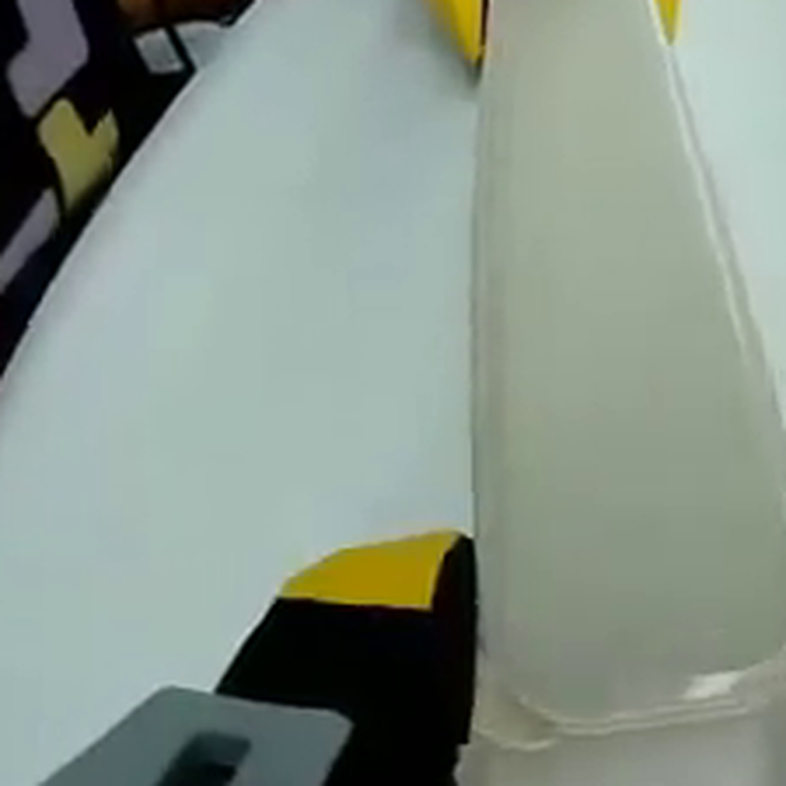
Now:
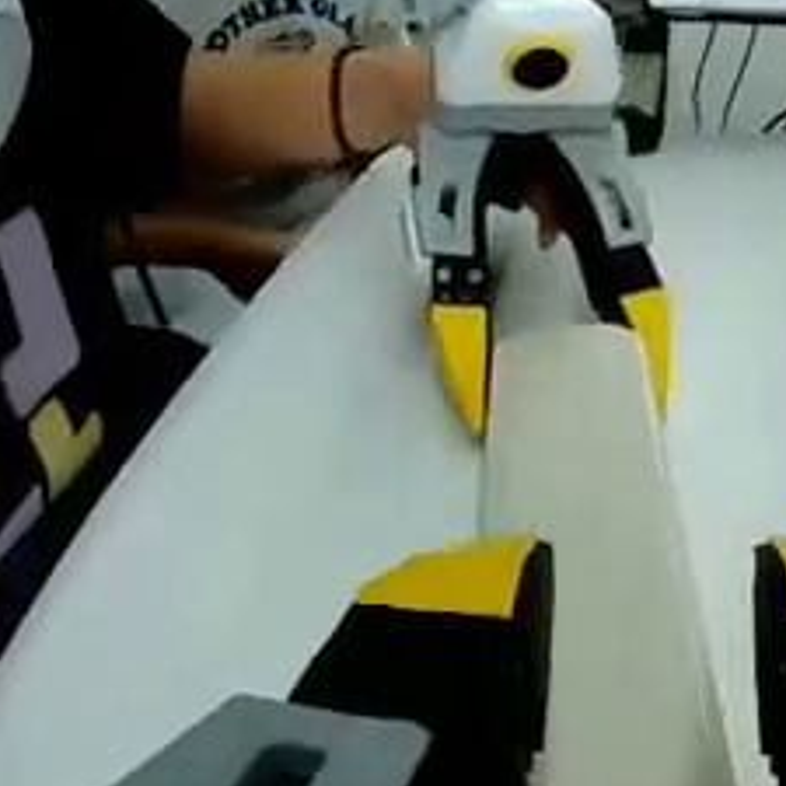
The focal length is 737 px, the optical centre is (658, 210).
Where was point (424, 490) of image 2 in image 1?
[428, 139]
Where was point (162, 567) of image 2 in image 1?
[161, 256]
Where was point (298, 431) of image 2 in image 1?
[300, 106]
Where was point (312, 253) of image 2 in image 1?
out of view
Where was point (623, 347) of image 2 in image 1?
out of view
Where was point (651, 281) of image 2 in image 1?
out of view
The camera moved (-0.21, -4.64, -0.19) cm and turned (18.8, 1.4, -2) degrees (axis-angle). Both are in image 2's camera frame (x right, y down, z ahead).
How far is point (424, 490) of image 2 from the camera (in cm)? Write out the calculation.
Match in image 1: (428, 139)
Lens distortion: too large to triangulate
Estimated depth ~ 23.3 cm
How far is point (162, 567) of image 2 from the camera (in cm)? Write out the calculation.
Match in image 1: (161, 256)
Lens distortion: too large to triangulate
Estimated depth ~ 18.0 cm
